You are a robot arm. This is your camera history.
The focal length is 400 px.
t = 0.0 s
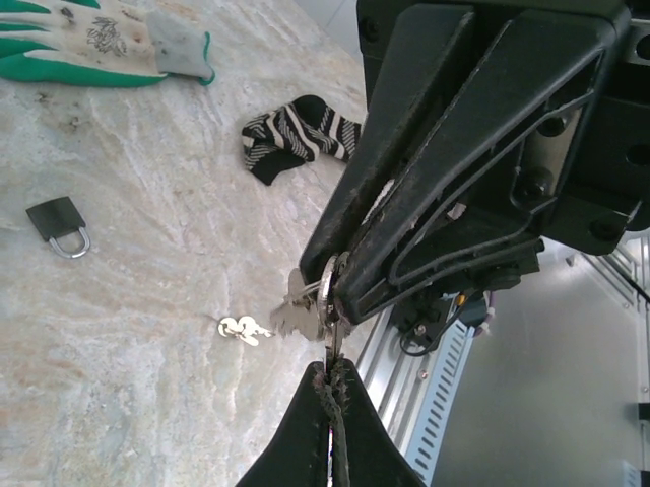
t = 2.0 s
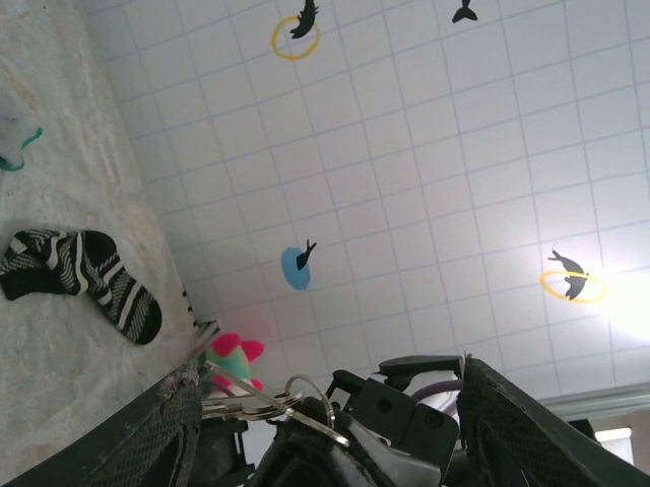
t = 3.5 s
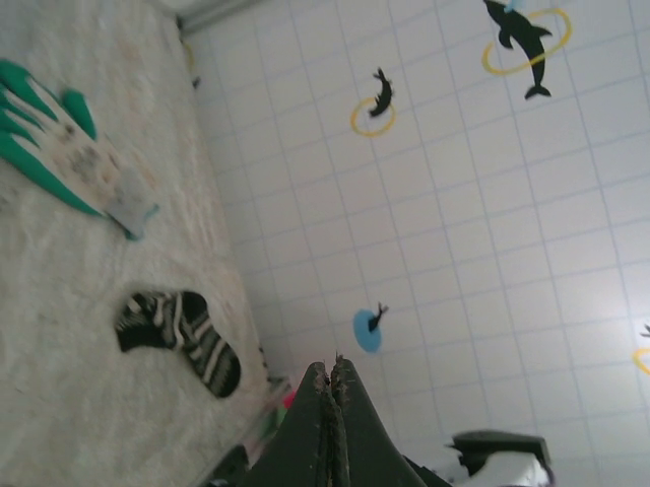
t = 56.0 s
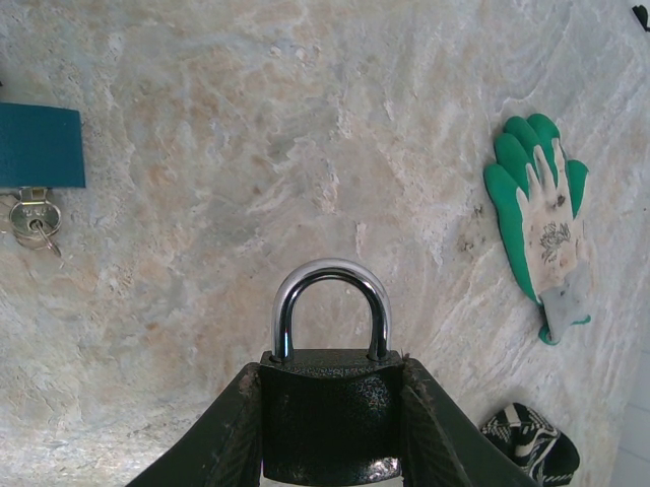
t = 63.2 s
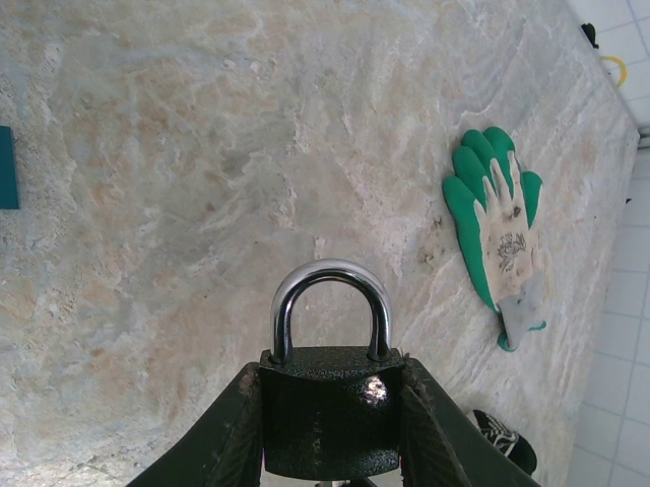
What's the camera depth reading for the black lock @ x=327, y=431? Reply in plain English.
Seen from the camera, the black lock @ x=327, y=431 lies at a depth of 0.089 m.

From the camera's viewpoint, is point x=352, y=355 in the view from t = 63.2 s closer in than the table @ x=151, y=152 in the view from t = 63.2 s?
yep

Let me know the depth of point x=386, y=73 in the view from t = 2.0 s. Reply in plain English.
The picture puts point x=386, y=73 in the view from t = 2.0 s at a depth of 0.651 m.

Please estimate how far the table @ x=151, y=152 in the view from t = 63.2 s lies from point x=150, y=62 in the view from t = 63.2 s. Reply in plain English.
In the real scene, the table @ x=151, y=152 in the view from t = 63.2 s and point x=150, y=62 in the view from t = 63.2 s are separated by 0.046 m, point to point.

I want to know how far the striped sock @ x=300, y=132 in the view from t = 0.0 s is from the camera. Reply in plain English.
The striped sock @ x=300, y=132 in the view from t = 0.0 s has a depth from the camera of 0.474 m.

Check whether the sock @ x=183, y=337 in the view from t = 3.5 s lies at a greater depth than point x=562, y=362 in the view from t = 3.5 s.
nope

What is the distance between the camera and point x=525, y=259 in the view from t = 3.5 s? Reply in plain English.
In camera coordinates, point x=525, y=259 in the view from t = 3.5 s has a depth of 0.671 m.

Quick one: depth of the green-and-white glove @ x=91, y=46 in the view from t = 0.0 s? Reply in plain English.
The scene depth at the green-and-white glove @ x=91, y=46 in the view from t = 0.0 s is 0.375 m.

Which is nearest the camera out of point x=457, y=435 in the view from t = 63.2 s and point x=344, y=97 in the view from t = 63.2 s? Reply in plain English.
Comparing point x=457, y=435 in the view from t = 63.2 s with point x=344, y=97 in the view from t = 63.2 s, the nearer to the camera is point x=457, y=435 in the view from t = 63.2 s.

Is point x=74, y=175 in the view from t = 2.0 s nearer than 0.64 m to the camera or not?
yep

